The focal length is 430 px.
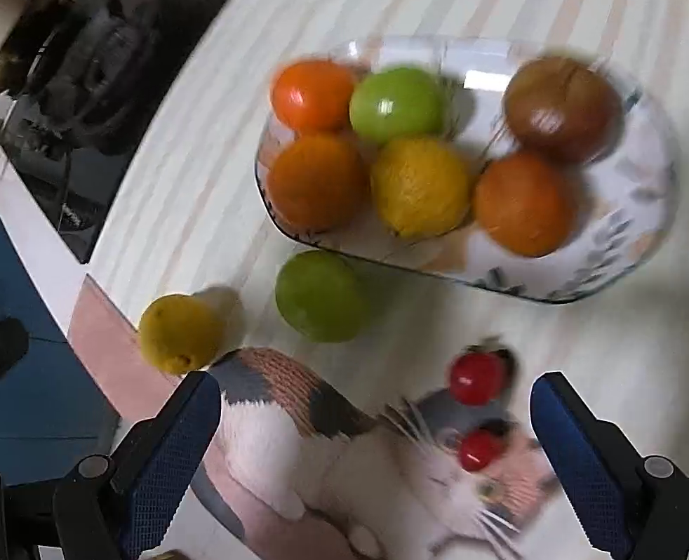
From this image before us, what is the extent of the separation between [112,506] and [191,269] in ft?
1.008

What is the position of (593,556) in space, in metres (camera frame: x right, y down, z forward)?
(0.143, 0.168, 0.189)

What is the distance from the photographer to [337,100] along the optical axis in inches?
10.19

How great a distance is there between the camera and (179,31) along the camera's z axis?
0.444 m

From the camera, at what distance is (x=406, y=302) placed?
0.269m

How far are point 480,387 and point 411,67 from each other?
0.613ft

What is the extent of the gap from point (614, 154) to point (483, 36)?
13.5 centimetres

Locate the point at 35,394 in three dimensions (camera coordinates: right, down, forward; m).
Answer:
(-1.006, 0.381, 1.114)

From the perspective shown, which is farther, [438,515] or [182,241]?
[182,241]

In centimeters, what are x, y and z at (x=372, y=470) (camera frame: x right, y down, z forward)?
(1.6, 12.2, 26.0)

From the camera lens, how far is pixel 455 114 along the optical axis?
0.869 feet

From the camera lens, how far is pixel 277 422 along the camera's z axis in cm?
29.6

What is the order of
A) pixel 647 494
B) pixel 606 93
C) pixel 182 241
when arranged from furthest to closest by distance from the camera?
pixel 182 241 > pixel 606 93 > pixel 647 494

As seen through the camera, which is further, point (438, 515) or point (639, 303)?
point (438, 515)

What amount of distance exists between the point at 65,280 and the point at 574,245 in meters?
0.537

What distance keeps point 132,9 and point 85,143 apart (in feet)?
0.669

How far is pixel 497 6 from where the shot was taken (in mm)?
270

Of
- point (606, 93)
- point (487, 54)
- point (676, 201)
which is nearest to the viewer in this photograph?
point (606, 93)

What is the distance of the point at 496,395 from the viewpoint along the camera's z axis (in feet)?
0.769

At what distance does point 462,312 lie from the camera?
0.252 meters

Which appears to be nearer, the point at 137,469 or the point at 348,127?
the point at 137,469

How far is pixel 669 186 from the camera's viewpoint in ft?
0.591

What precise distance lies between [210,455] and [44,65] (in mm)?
756
